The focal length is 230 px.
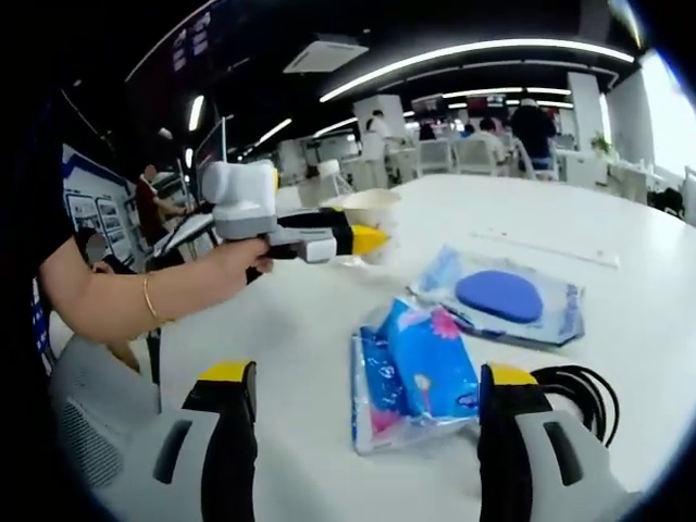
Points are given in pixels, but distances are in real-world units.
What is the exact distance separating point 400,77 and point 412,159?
2979mm

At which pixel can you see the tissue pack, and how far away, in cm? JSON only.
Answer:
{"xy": [419, 375], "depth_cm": 16.5}

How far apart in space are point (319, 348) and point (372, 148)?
11.601 feet

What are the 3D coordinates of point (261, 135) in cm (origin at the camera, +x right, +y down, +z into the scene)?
(-246.0, -314.1, 457.5)

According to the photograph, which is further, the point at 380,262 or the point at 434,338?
the point at 380,262

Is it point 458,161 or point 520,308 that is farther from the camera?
point 458,161

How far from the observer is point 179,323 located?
0.345 metres

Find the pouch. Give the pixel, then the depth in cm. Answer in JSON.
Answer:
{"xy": [505, 299], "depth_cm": 21.8}

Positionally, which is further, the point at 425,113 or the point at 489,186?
the point at 425,113

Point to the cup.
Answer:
[370, 207]

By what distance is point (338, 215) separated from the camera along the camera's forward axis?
0.282m

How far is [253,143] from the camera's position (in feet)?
15.094

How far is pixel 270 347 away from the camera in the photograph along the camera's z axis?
0.256 metres

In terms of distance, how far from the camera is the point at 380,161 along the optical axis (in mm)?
3339

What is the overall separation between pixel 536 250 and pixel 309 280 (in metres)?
0.387

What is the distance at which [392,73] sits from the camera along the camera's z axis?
12.483ft

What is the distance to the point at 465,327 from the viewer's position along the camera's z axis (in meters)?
0.211

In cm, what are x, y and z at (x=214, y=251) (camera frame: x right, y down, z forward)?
(-14.5, -1.2, 19.2)

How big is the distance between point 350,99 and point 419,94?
1.712 metres

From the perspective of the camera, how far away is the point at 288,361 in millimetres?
231

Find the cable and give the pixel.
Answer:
(588, 392)
